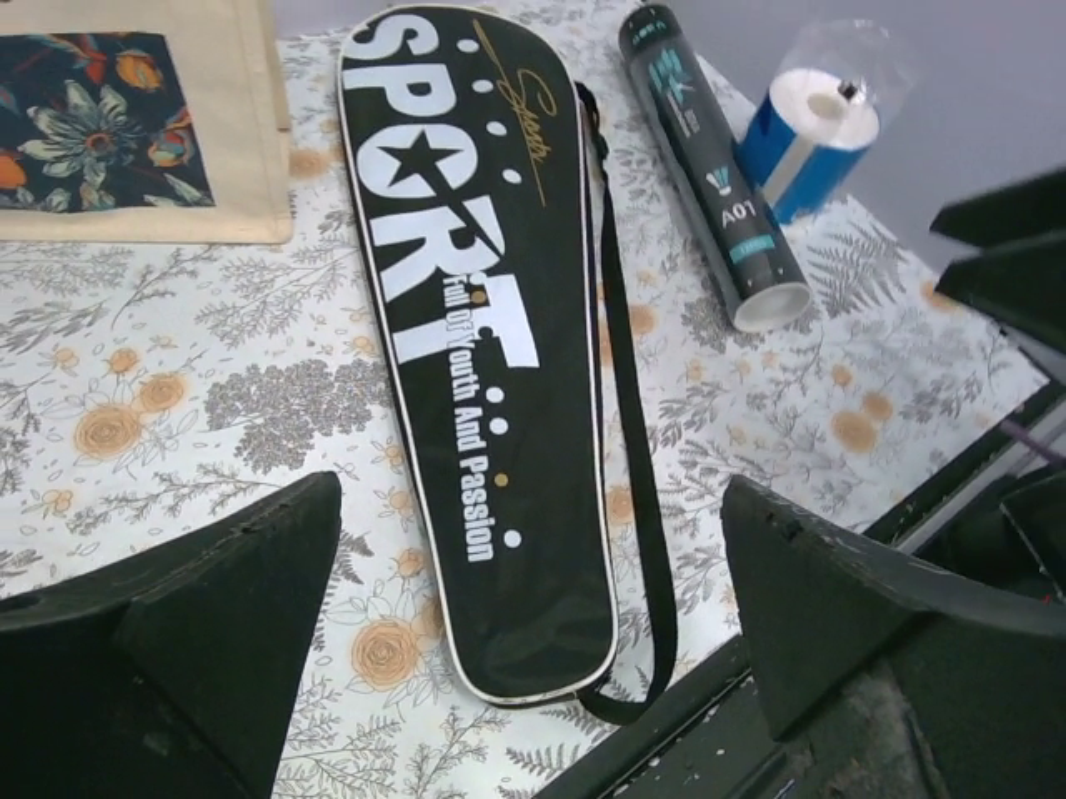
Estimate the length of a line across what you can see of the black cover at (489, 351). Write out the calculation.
Physical size ≈ 15.6 cm
Endpoints: (391, 366), (595, 337)
Size in pixels = √((595 − 391)² + (366 − 337)²) = 206 px
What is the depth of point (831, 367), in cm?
57.1
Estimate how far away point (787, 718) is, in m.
0.109
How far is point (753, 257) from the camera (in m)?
0.537
